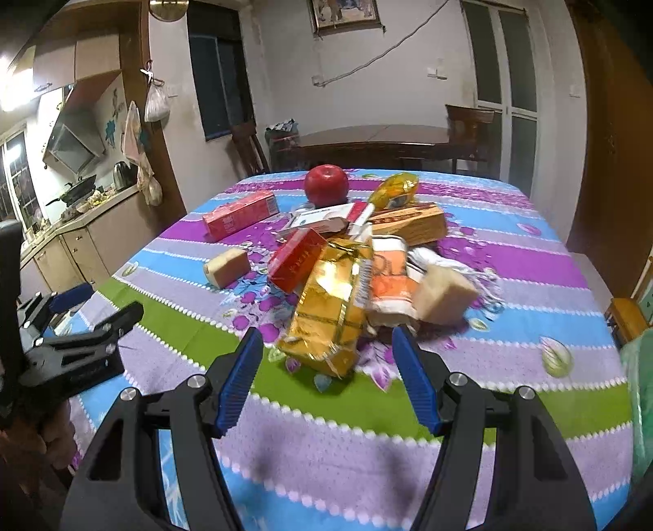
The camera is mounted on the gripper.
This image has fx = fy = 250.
The estimated length of the gold foil wrapper at (327, 321) is 3.8 inches.
To fit around the gold foil wrapper at (327, 321), the fingers should spread 1.9 inches.
Checking the red apple at (325, 183) against the gold foil wrapper at (327, 321), the one with less depth is the gold foil wrapper.
